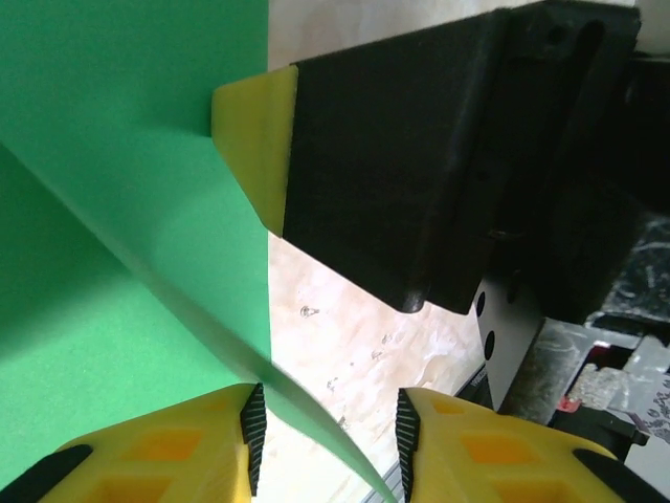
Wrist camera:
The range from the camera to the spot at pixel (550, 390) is 7.0 centimetres.
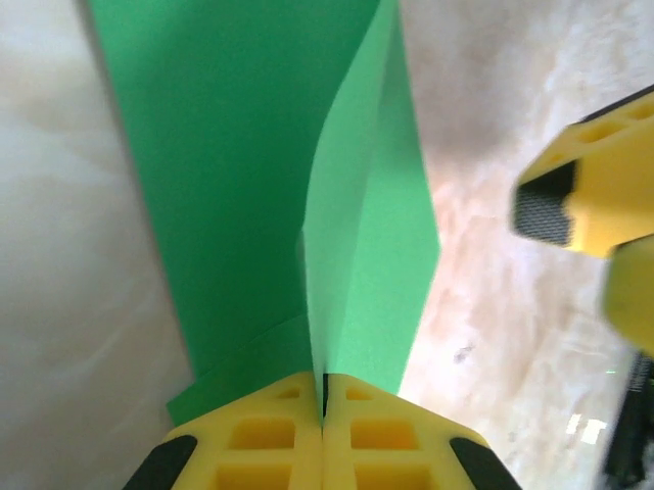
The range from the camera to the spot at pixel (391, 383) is 13.3 centimetres.
